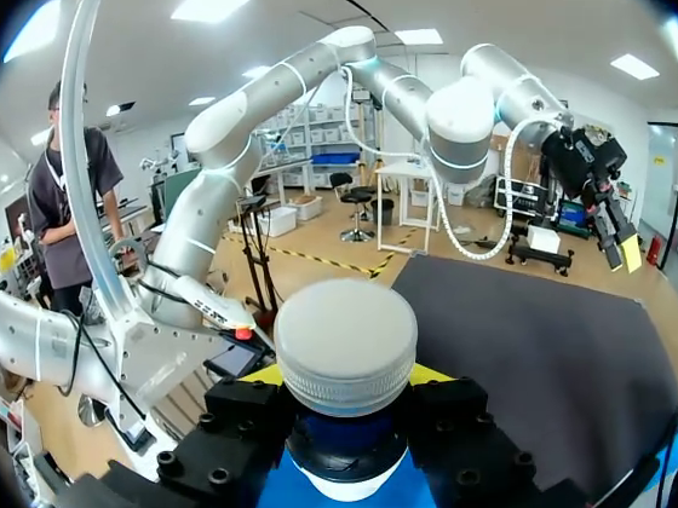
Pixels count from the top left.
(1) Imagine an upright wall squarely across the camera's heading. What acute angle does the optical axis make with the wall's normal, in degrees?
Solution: approx. 27°
